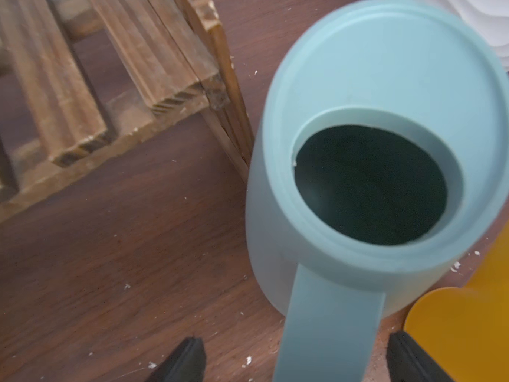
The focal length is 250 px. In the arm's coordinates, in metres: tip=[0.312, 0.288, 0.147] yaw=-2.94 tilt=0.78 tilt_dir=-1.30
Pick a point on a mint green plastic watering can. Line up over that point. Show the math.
Mint green plastic watering can: pixel (363, 78)
Going straight down, the gripper lands at: (285, 348)
Gap right in the picture: about 0.029 m
Gap up in the picture: about 0.083 m
Picture right, in the arm's axes = (cos(yaw), sin(yaw)) = (cos(-2.94), sin(-2.94)) = (-0.980, -0.200)
Picture up, in the arm's axes = (-sin(yaw), cos(yaw)) = (0.200, -0.980)
Move = gap right * picture right + gap up * picture up = 0.029 * (-0.980, -0.200) + 0.083 * (0.200, -0.980) = (-0.012, -0.087) m
Goal = tip + move = (0.312, 0.288) + (-0.012, -0.087) = (0.300, 0.201) m
Length of the move = sqrt((-0.012)^2 + (-0.087)^2) = 0.088 m
Already lined up (within 0.02 m)? 0.088 >= 0.02, so no
